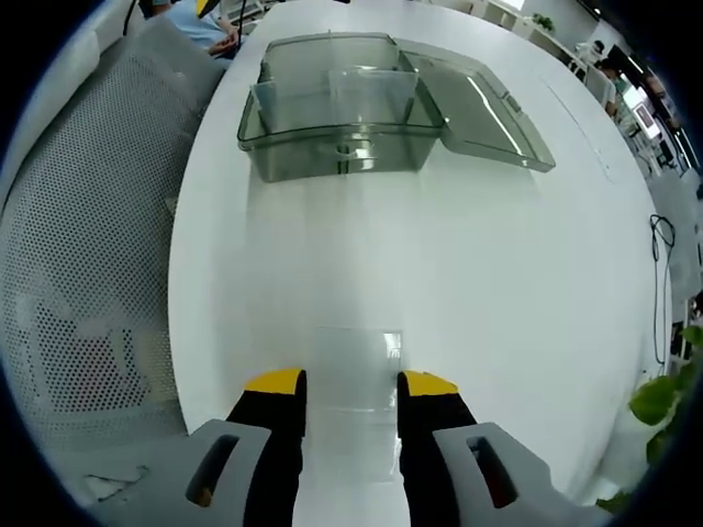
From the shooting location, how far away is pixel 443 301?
0.422ft

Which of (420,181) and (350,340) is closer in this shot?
(350,340)

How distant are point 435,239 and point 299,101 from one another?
0.131 meters

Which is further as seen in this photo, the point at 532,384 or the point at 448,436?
the point at 532,384

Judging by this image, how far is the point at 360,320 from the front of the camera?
0.413 ft

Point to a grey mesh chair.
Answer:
(87, 275)

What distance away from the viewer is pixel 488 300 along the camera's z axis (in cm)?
12.9

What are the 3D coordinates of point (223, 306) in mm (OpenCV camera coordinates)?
(-78, 23, 125)

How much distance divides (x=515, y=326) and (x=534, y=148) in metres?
0.149

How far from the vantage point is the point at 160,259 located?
0.447 feet

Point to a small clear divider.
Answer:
[357, 367]

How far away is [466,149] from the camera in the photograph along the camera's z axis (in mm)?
115

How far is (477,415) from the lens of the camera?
0.112 m

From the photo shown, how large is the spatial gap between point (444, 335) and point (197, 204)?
0.190 metres

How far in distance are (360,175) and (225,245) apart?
0.100 m

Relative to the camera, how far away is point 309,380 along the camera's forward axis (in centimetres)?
11.8

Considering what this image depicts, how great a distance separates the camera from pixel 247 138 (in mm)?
106

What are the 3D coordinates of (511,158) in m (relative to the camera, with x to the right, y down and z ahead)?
(0.111, -0.077, 0.121)
